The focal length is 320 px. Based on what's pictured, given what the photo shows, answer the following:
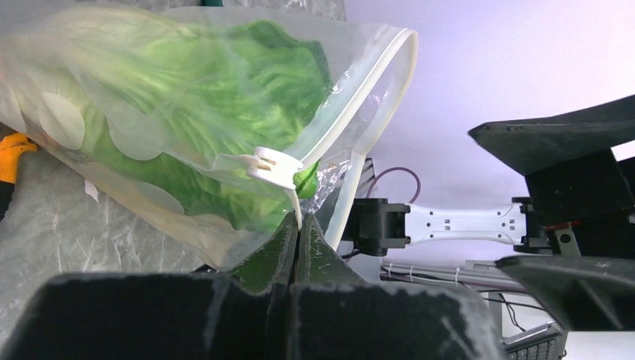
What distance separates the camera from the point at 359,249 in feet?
1.65

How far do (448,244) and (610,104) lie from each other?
0.65 meters

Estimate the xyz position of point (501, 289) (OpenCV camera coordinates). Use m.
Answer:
(0.411, 0.238, 0.714)

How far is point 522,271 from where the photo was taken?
0.15 metres

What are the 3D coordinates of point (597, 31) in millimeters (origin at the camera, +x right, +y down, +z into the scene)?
(473, -253, 538)

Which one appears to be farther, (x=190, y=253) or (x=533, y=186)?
(x=190, y=253)

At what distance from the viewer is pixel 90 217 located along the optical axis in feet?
0.85

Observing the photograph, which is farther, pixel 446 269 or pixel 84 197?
pixel 446 269

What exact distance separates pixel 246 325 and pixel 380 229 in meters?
0.45

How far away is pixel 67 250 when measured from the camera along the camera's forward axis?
24.6 centimetres

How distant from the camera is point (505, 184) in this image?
0.68 m

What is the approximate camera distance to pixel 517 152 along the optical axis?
202mm

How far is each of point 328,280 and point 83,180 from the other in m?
0.26

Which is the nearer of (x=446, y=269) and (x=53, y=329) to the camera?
(x=53, y=329)

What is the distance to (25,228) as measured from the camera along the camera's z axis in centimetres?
22.5

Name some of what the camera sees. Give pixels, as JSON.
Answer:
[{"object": "white slider", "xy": [273, 166]}, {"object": "zipper strip", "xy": [369, 81]}]

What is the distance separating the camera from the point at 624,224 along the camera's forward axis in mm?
194

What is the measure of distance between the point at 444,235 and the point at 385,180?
340 millimetres
